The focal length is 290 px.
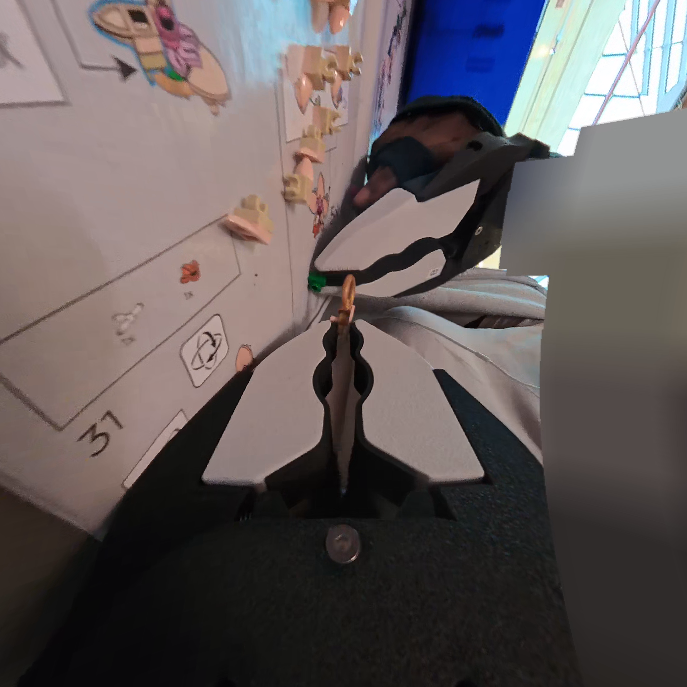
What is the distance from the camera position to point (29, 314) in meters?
0.040

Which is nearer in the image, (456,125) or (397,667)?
(397,667)

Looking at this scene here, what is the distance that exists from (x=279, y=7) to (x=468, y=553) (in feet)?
0.442

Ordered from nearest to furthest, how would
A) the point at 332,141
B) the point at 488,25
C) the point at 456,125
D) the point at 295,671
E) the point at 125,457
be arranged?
the point at 295,671 < the point at 125,457 < the point at 332,141 < the point at 456,125 < the point at 488,25

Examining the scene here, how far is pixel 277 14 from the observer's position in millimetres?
78

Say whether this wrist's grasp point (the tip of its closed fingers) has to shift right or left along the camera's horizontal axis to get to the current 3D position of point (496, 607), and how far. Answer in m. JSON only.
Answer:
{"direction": "right", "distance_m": 0.022}

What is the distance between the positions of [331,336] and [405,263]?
3.22 inches

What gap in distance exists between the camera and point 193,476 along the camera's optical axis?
65 mm

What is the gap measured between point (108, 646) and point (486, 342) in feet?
1.014

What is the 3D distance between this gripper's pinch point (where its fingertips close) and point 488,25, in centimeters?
33.3

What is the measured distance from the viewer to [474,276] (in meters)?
0.352

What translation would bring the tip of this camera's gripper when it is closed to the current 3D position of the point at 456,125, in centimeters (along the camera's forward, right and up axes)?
(2.6, 6.7, 12.0)

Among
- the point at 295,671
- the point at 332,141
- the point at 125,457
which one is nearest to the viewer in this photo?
the point at 295,671

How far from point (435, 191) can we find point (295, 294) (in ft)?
0.264

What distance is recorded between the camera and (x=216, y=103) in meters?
0.064

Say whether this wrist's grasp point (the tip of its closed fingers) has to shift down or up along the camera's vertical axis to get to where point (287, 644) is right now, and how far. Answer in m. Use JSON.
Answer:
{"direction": "down", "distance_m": 0.050}

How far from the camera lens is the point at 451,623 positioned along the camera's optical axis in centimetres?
4.1

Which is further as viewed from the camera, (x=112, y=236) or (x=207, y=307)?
(x=207, y=307)

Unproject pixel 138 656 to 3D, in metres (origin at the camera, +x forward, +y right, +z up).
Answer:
(0.039, -0.028, -0.042)

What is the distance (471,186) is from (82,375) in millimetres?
167

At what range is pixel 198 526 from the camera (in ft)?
0.184

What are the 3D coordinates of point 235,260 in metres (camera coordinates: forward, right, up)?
(0.084, -0.032, 0.024)

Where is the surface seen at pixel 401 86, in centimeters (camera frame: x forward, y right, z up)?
(30.8, 6.2, 27.5)

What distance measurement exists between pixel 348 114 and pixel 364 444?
165 mm

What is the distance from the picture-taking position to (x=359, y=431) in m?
0.075

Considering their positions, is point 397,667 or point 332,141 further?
point 332,141

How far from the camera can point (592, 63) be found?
12.873ft
